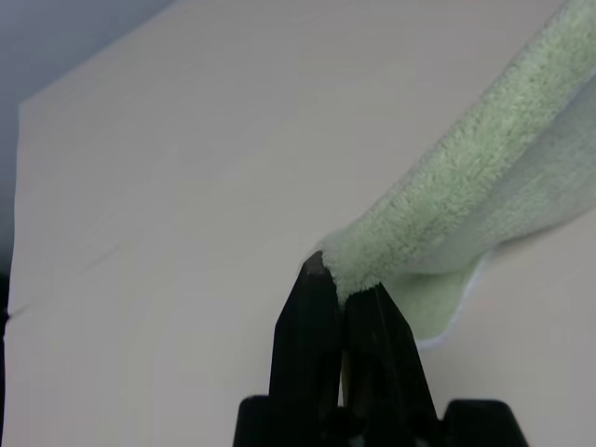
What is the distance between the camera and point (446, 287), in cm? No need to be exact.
approx. 25 cm
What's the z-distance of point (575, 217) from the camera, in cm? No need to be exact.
approx. 27 cm
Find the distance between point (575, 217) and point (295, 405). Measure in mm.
approx. 297 mm
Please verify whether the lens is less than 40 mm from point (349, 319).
no
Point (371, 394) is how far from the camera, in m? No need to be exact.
approx. 0.08 m
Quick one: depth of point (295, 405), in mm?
approx. 61 mm
